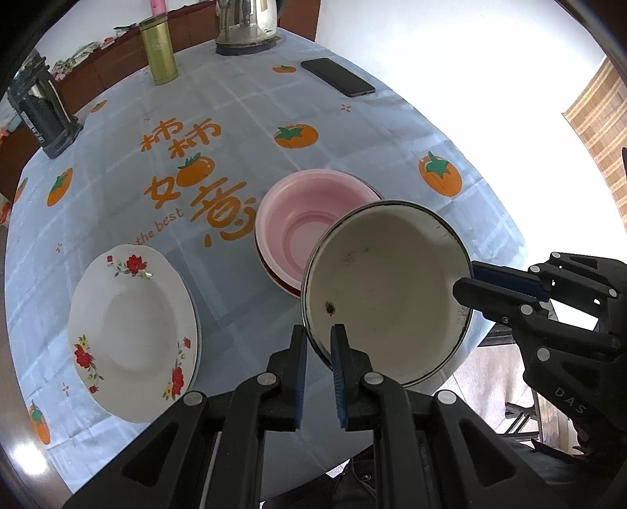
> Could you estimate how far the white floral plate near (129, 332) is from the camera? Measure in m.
The white floral plate near (129, 332) sits about 0.191 m away.
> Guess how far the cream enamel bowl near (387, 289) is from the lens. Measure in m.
The depth is 0.166 m.
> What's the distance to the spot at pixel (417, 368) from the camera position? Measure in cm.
It's 13.2 cm away.
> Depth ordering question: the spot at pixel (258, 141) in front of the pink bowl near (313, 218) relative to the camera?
no
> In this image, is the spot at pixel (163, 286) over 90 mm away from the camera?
yes
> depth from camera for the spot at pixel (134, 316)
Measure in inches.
7.7 in or so.
